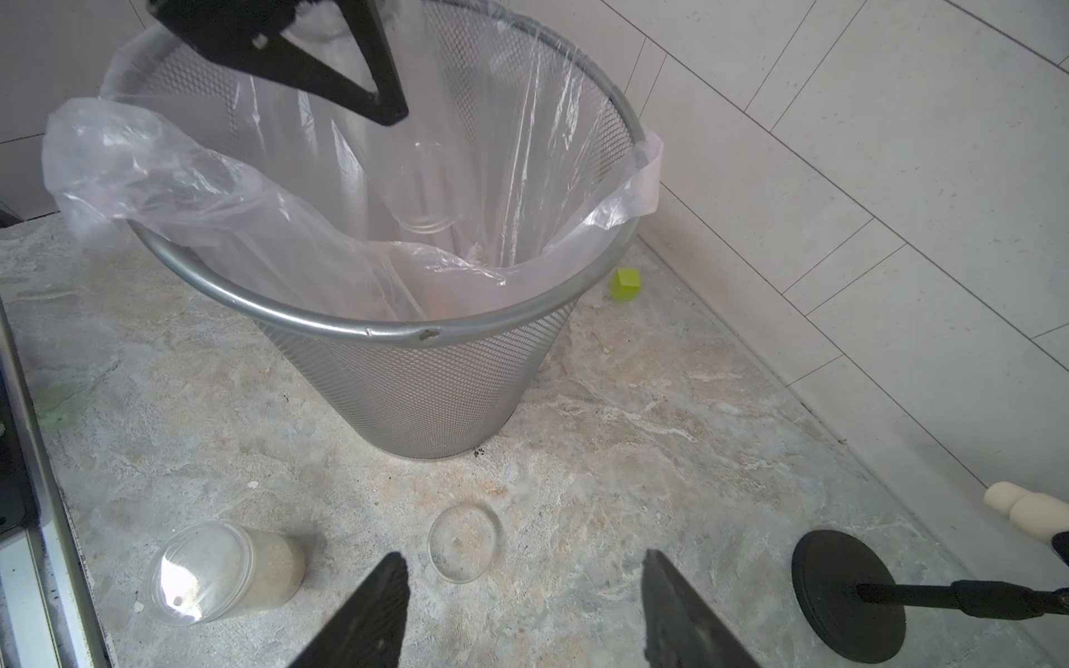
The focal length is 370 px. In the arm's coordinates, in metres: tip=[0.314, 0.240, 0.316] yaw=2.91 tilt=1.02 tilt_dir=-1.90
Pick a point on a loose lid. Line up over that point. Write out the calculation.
Loose lid: at (464, 541)
Going straight down, the gripper lands at: (462, 592)
Error right in the image ≈ -0.002 m
Error up in the image ≈ 0.041 m
Image right, in the arm's axes = (cos(yaw), sin(yaw)) = (cos(2.91), sin(2.91)) = (-0.973, 0.230)
Image up, in the arm's axes = (-sin(yaw), cos(yaw)) = (-0.230, -0.973)
Move = error right * image right + error up * image up = -0.002 * (-0.973, 0.230) + 0.041 * (-0.230, -0.973) = (-0.007, -0.040) m
New position = tip + move = (0.314, 0.240) + (-0.007, -0.040) = (0.307, 0.200) m
Length of the move = sqrt((-0.007)^2 + (-0.040)^2) = 0.041 m
Lined up before the move (within 0.02 m)? 0.041 >= 0.02, so no
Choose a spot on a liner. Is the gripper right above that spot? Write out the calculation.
Liner: at (173, 173)
Going straight down, the gripper lands at: (462, 592)
Error right in the image ≈ -0.140 m
Error up in the image ≈ 0.126 m
Image right, in the arm's axes = (cos(yaw), sin(yaw)) = (cos(2.91), sin(2.91)) = (-0.973, 0.230)
Image up, in the arm's axes = (-sin(yaw), cos(yaw)) = (-0.230, -0.973)
Move = error right * image right + error up * image up = -0.140 * (-0.973, 0.230) + 0.126 * (-0.230, -0.973) = (0.107, -0.155) m
New position = tip + move = (0.314, 0.240) + (0.107, -0.155) = (0.421, 0.085) m
Length of the move = sqrt(0.107^2 + (-0.155)^2) = 0.188 m
Lined up (within 0.02 m)? 0.188 >= 0.02, so no
